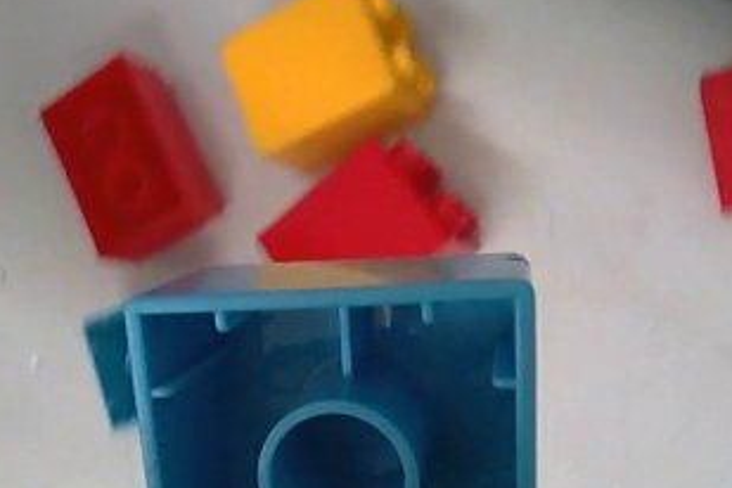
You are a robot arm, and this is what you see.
(1) In a swap of the yellow lego at (325, 76) and the red lego at (126, 148), is the red lego at (126, 148)'s trip across the image toward the right or left?
Solution: Right.
(2) Horizontally in the camera view, the space between the yellow lego at (325, 76) and the red lego at (126, 148) lies on which side of the yellow lego at (325, 76), left or right?
Solution: Left.
